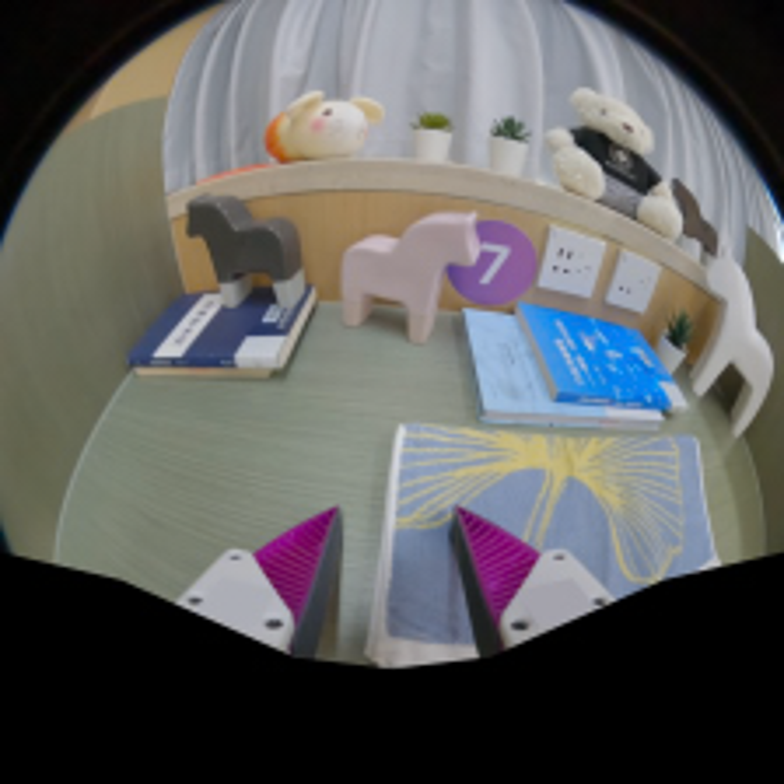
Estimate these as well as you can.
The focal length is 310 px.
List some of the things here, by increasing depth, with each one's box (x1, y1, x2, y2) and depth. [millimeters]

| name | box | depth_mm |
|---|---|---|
| dark gray horse figurine | [186, 192, 304, 308] | 277 |
| pink horse figurine | [343, 214, 480, 343] | 288 |
| light blue book | [462, 308, 662, 430] | 288 |
| blue book | [514, 301, 676, 410] | 297 |
| blue book | [130, 287, 315, 378] | 300 |
| white power socket | [606, 248, 662, 312] | 307 |
| white power socket | [539, 224, 606, 298] | 318 |
| purple round sign | [448, 220, 539, 304] | 344 |

